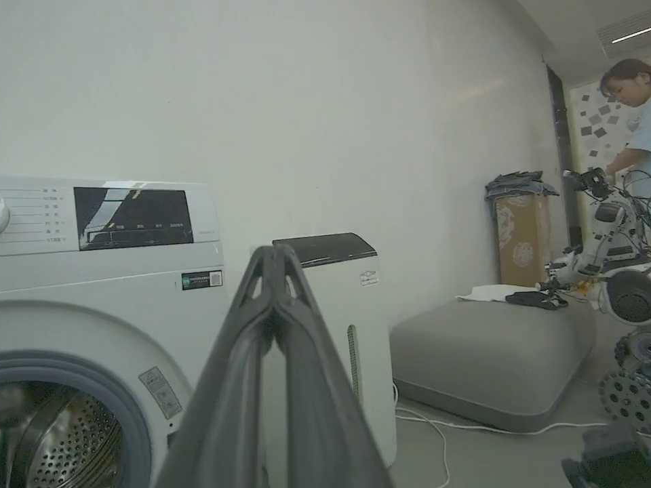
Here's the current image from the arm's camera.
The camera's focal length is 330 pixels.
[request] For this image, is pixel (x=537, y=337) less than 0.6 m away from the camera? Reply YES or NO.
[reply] NO
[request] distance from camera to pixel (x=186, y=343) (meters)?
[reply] The camera is 0.5 m from pixel (x=186, y=343).
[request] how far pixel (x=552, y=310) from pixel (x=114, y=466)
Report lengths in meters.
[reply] The distance is about 1.6 m.
